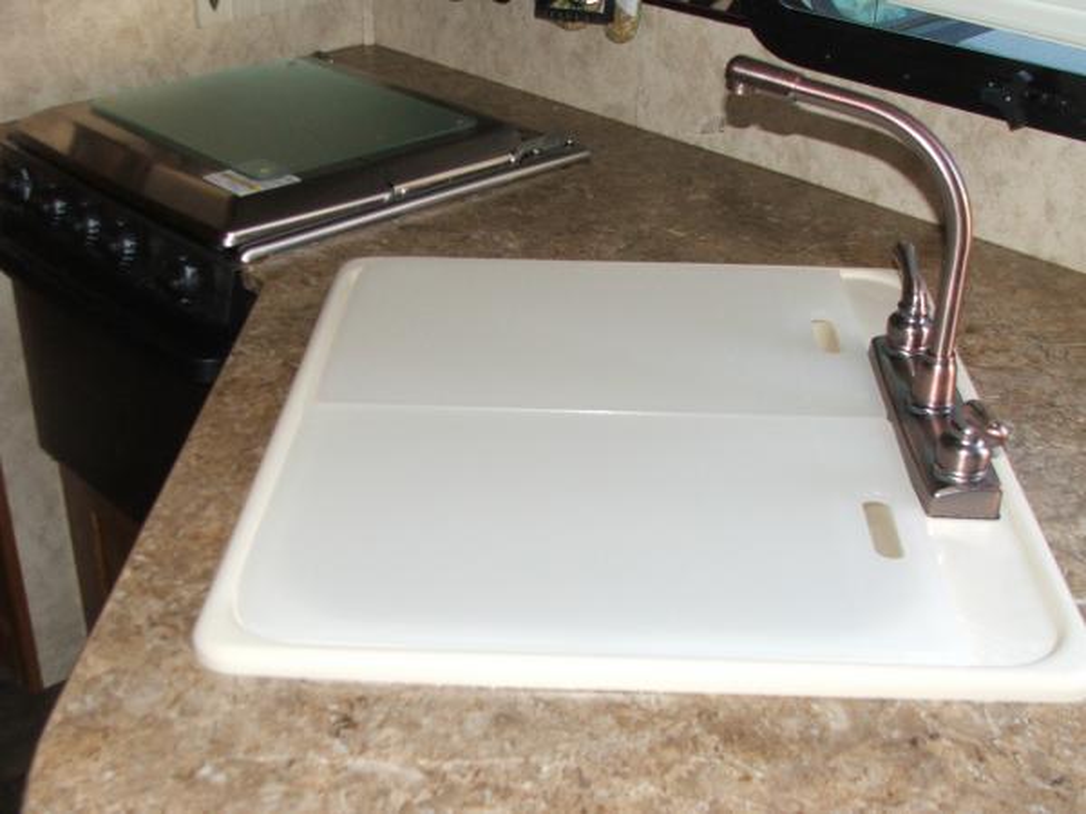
farther from viewpoint the faucet base plate vs the glass stove cover: the glass stove cover
distance camera to the faucet at (911, 328): 6 ft
the stainless steel trim at (415, 201) vs the curved faucet spout closest: the curved faucet spout
the spot at (339, 234) camera depth: 7 ft
